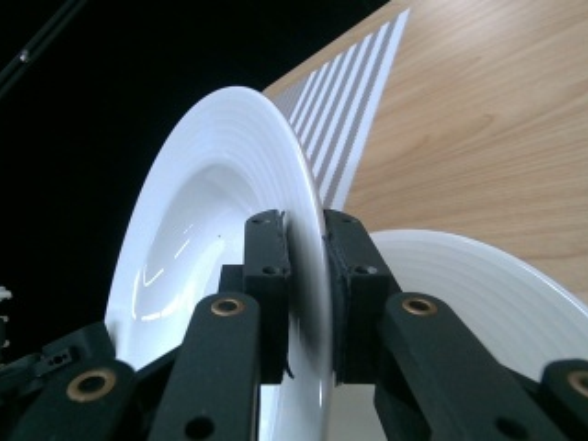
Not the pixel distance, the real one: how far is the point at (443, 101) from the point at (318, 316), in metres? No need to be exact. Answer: 0.24 metres
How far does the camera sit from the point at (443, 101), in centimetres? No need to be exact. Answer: 28 centimetres
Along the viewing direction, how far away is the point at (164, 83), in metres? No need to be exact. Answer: 1.10 metres
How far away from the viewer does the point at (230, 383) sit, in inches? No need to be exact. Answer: 2 inches
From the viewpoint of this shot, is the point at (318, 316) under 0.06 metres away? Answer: No
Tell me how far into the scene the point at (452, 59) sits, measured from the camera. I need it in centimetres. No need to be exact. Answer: 30 centimetres
